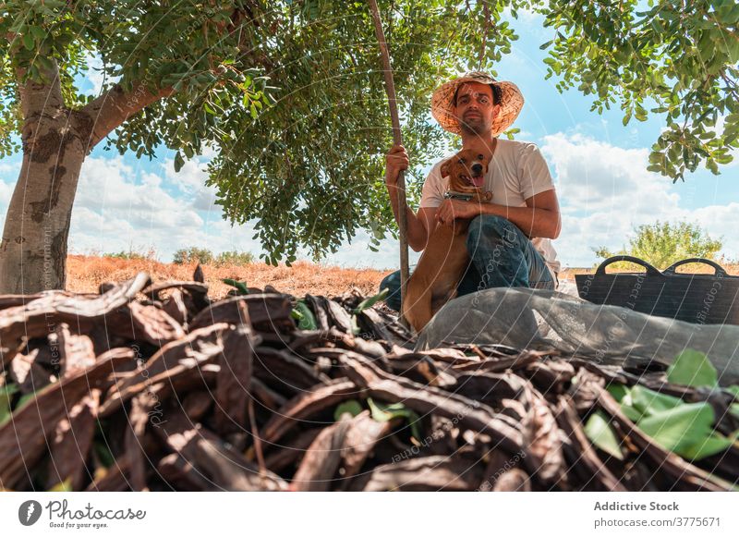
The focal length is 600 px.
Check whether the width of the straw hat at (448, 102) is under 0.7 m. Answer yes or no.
Yes.

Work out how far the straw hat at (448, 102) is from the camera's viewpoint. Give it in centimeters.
Approx. 261.0 cm.

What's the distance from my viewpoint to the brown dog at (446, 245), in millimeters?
Approx. 2216 mm.

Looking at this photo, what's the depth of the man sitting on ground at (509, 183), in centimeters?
Approx. 235.5 cm.

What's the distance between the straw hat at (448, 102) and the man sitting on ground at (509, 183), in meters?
Approx. 0.511 m.

